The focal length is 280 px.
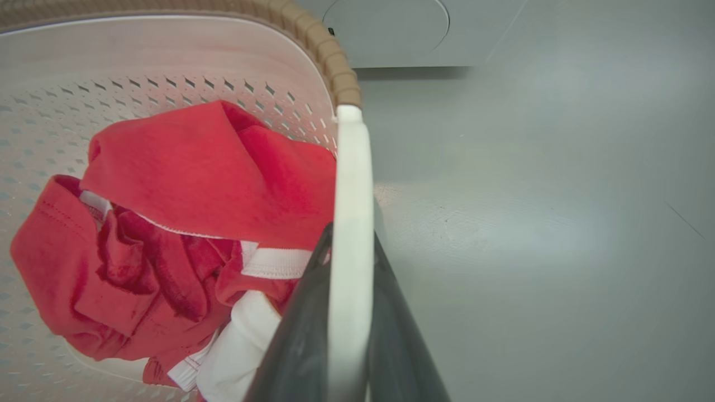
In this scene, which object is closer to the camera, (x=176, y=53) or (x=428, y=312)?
(x=176, y=53)

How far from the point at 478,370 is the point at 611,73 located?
0.25 meters

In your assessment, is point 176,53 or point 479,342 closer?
point 176,53

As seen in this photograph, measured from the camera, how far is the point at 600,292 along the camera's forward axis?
0.665 ft

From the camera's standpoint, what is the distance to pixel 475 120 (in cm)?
21.7

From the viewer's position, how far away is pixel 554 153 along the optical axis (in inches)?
8.11

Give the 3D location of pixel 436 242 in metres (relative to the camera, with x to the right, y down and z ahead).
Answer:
(0.063, 0.015, 0.221)

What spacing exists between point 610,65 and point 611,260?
150mm

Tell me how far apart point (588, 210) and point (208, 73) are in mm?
283

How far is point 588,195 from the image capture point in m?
0.20

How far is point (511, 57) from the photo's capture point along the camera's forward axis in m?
0.21

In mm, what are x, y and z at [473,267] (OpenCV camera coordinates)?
(90, 35, 214)

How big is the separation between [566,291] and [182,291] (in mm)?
271

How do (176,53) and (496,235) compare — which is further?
(496,235)

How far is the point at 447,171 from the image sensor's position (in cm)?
22.1

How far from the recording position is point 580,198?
204mm

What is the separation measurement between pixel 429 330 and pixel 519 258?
8.8 centimetres

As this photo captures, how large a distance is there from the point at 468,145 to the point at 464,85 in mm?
50

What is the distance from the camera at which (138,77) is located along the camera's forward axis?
173mm

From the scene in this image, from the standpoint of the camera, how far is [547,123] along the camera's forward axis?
206 millimetres

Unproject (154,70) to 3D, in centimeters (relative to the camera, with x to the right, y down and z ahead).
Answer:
(-12.9, -9.7, 17.0)
